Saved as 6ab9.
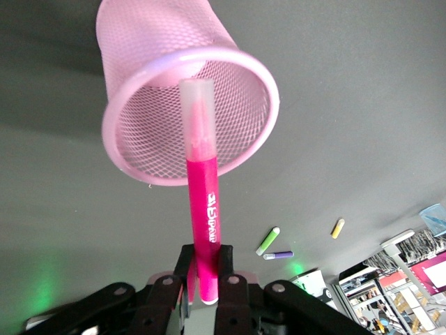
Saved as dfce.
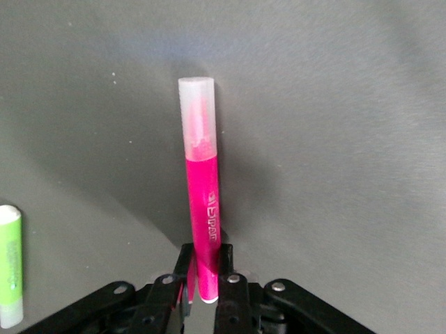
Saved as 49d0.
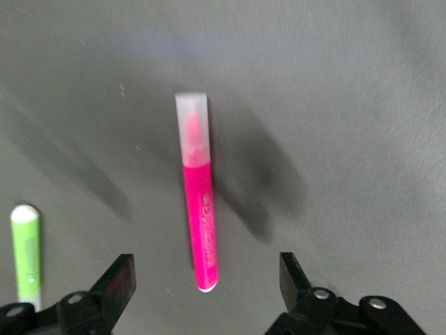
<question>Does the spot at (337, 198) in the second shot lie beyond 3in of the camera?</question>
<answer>Yes</answer>
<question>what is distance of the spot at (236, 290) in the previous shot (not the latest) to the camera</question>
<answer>4.3in</answer>
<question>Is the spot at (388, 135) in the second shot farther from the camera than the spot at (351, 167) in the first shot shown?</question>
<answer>No</answer>
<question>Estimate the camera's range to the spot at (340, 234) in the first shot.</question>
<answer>34.3in</answer>
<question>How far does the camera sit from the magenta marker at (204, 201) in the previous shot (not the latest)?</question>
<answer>5.2in</answer>
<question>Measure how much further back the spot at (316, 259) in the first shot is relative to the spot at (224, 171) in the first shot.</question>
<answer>36.9in</answer>
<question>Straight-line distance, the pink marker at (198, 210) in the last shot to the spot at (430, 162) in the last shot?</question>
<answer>4.8in</answer>
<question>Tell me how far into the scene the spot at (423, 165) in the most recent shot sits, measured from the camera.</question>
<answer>5.1in</answer>
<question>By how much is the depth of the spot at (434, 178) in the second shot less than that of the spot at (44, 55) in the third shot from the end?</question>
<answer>1.9in</answer>
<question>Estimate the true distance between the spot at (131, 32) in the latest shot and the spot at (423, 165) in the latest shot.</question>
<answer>6.1in</answer>
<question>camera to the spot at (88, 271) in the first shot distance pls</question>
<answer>17.9in</answer>
